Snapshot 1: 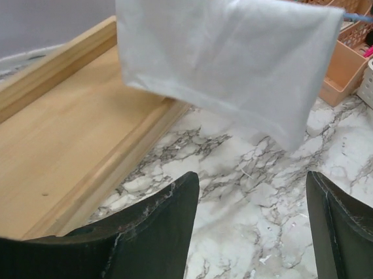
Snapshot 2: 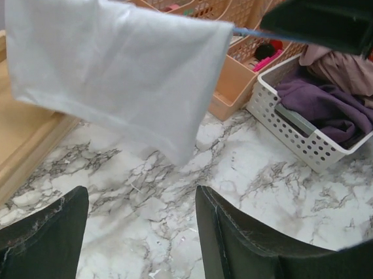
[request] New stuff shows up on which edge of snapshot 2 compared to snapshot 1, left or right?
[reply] right
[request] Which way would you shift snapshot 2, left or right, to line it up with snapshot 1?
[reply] right
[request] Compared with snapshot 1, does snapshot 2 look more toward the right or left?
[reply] right
